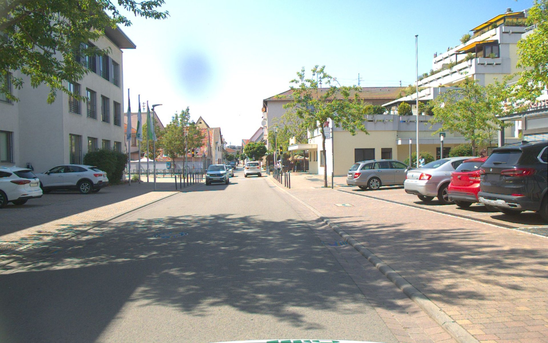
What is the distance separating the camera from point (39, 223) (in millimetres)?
11879

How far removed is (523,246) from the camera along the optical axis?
746cm

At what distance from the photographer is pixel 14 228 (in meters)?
11.2

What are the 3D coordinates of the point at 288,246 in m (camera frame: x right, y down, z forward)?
(0.18, 1.34, 8.35)

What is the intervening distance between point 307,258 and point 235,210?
23.1 ft

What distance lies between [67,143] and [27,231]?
1950cm

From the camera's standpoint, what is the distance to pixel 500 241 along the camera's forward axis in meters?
7.96

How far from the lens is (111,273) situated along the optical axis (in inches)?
258

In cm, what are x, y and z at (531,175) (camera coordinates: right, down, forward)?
(550, 13, 1003)

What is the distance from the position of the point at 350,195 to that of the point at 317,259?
11988mm

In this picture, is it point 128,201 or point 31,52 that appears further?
point 128,201

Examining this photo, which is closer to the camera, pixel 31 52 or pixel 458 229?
pixel 458 229

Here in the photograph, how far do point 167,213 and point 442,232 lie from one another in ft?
27.1

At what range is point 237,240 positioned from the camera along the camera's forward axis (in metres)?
8.95

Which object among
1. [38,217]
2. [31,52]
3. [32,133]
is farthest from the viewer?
[32,133]

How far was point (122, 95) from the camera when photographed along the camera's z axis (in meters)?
41.5

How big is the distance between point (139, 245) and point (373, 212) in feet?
22.1

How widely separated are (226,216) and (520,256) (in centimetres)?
769

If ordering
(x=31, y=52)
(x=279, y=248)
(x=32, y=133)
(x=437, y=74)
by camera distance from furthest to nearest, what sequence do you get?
(x=437, y=74), (x=32, y=133), (x=31, y=52), (x=279, y=248)

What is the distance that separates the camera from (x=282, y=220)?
468 inches

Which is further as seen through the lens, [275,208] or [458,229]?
[275,208]

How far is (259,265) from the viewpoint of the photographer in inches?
267

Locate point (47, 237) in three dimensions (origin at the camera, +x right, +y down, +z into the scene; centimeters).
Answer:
(-493, 140, 986)
